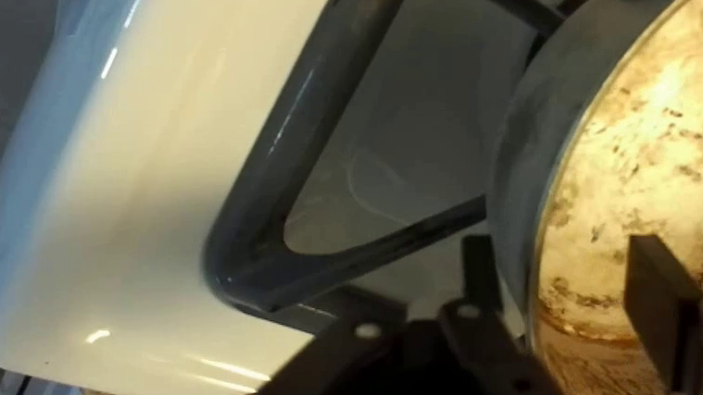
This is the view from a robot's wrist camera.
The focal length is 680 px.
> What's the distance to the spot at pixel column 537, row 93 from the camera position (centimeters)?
17.0 centimeters
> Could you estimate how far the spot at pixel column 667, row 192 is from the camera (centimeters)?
21.8 centimeters
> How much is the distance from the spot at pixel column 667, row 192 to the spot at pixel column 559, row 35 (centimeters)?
7.6 centimeters
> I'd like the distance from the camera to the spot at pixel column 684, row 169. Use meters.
0.215 meters
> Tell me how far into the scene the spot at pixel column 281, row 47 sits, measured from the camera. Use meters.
0.200 meters
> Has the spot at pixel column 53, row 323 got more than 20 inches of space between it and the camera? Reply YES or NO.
NO
